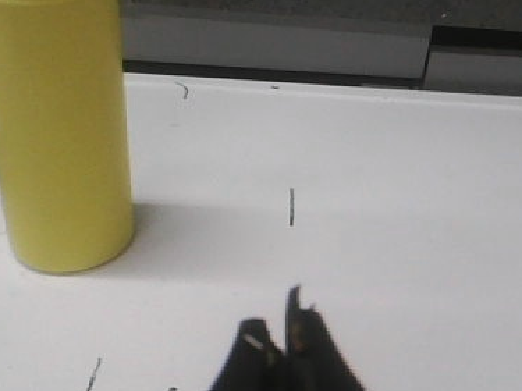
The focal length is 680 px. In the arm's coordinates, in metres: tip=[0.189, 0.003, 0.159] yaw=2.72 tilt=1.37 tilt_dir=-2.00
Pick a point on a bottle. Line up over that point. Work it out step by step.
Bottle: pixel (49, 88)
Going straight down, the gripper lands: below the picture
Error right in the picture ≈ -0.094 m
Error up in the picture ≈ 0.180 m
Picture right, in the arm's axes = (cos(yaw), sin(yaw)) = (cos(2.72), sin(2.72)) = (-0.912, 0.409)
Picture up, in the arm's axes = (-sin(yaw), cos(yaw)) = (-0.409, -0.912)
Move = error right * picture right + error up * picture up = -0.094 * (-0.912, 0.409) + 0.180 * (-0.409, -0.912) = (0.012, -0.203) m
New position = tip + move = (0.189, 0.003) + (0.012, -0.203) = (0.201, -0.200) m
Length of the move = sqrt(0.012^2 + (-0.203)^2) = 0.203 m
Lined up before moving (within 0.02 m)? 0.203 >= 0.02, so no
